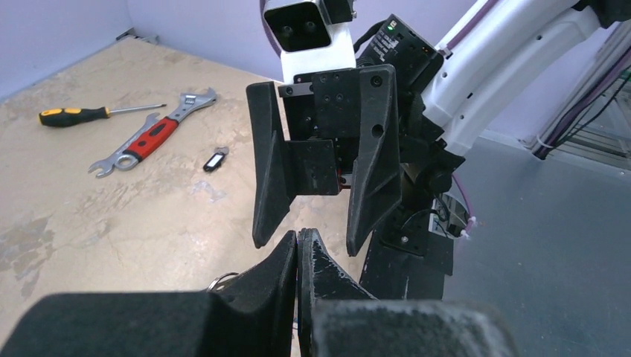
Query: Distance from the spot at (350, 239) to the spot at (79, 242)? I need it in centimeters.
Result: 41.3 centimetres.
Query: Please determine how far apart the spot at (19, 291) and the spot at (55, 68) are. I need it in centimeters.
Result: 52.0 centimetres.
Query: how far apart the spot at (184, 135) and the spot at (565, 222)
I need it in centimeters.
Result: 69.7 centimetres.
Query: So how much further back is the spot at (484, 117) than the spot at (350, 239), then? I need it in centimeters.
Result: 19.3 centimetres.
Query: Measured from the camera, is the spot at (565, 222) farther than the spot at (55, 68)?
Result: No.
Query: Find the distance between the spot at (184, 135) and the camera. I need it in centimeters.
Result: 58.0 centimetres.
